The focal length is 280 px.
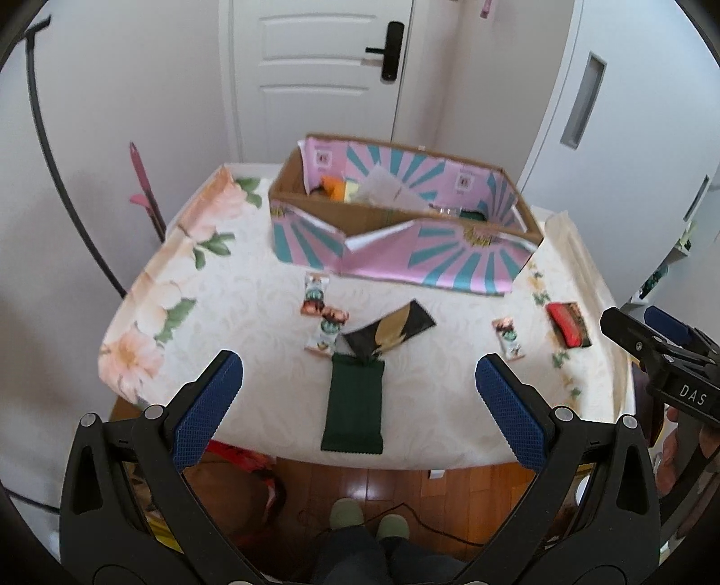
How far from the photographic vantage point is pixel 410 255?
0.309 meters

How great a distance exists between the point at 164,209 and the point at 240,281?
2.687 feet

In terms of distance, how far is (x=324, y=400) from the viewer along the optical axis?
0.776ft

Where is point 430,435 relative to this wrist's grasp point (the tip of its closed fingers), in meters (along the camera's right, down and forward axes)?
(0.065, 0.114, 0.088)

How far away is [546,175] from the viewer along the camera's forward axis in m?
0.419

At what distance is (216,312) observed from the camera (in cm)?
28.4

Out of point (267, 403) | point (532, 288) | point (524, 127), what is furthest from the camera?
point (524, 127)

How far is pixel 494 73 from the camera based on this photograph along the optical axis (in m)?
0.499

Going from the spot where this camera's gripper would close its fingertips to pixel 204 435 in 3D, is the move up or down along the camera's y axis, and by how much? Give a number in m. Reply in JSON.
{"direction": "down", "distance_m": 0.018}

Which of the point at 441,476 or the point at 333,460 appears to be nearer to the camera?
the point at 333,460

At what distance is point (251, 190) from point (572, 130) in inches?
23.41

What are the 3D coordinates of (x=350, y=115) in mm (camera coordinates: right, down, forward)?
(-42, -699, 1083)

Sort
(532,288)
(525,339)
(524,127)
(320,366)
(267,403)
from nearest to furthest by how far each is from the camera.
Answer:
(267,403)
(320,366)
(525,339)
(532,288)
(524,127)

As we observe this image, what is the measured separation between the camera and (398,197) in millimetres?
340

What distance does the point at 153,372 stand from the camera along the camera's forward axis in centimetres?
22.2

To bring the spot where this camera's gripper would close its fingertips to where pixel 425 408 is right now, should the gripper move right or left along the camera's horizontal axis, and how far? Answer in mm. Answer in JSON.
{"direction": "right", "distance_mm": 63}

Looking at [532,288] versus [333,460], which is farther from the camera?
[532,288]

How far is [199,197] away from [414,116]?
1020 mm

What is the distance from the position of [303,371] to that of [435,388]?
0.430 ft

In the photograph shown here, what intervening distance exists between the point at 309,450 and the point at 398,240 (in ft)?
0.737

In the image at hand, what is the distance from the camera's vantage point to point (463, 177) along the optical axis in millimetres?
395

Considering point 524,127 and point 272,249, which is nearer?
point 272,249

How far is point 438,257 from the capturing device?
1.011ft

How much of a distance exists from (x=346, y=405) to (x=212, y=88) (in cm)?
129.9

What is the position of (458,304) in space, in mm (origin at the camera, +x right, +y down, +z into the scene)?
(121, 37, 324)

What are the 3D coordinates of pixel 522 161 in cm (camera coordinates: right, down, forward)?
(30.3, -21.1, 42.5)

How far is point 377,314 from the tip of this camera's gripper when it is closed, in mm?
177
